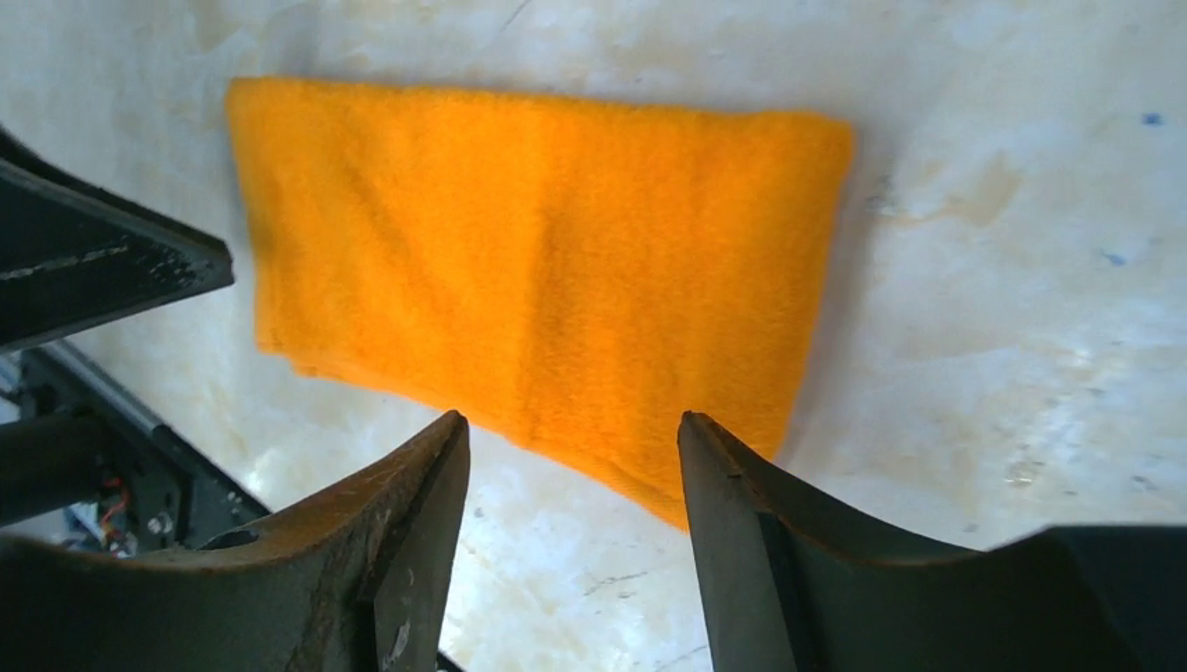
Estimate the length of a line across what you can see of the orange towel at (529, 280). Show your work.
True span ≈ 12.4 cm
Endpoints: (519, 443), (542, 95)
Span in pixels = sqrt((542 - 519)^2 + (443 - 95)^2) = 349 px
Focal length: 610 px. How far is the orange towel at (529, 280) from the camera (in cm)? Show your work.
Depth = focal length * true span / span in pixels = 610 * 12.4 / 349 = 21.7 cm
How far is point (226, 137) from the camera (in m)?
0.309
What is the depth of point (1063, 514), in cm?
17.0
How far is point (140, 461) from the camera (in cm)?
38.6
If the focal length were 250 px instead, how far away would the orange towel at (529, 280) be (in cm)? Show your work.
Depth = focal length * true span / span in pixels = 250 * 12.4 / 349 = 8.9 cm
